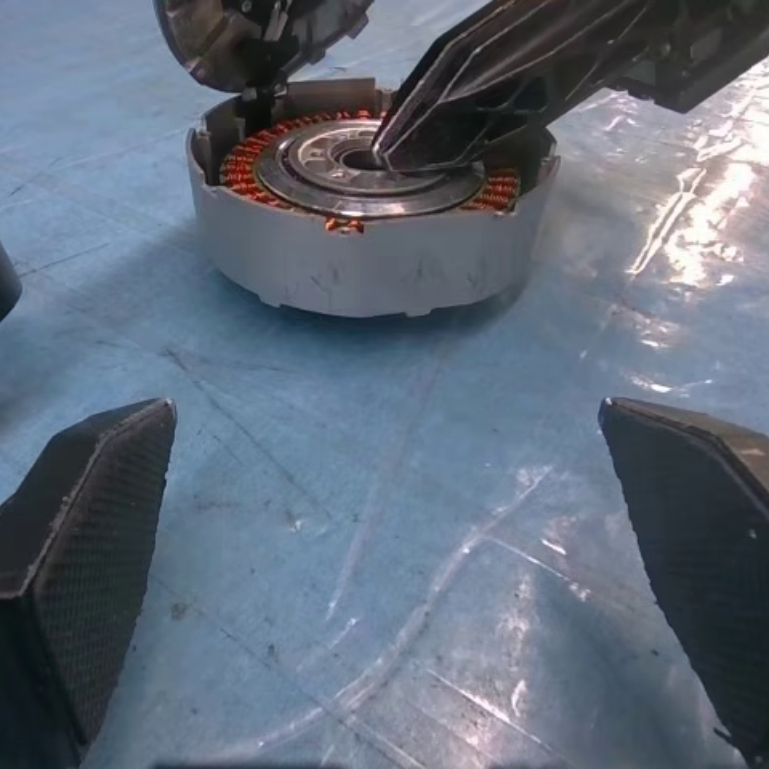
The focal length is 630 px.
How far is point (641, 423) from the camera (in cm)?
8.8
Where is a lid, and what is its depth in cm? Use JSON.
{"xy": [234, 47], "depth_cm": 16.5}
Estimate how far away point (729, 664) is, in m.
0.070
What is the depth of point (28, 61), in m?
0.326
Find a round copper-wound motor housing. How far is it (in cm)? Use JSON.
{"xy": [319, 231], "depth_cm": 13.2}
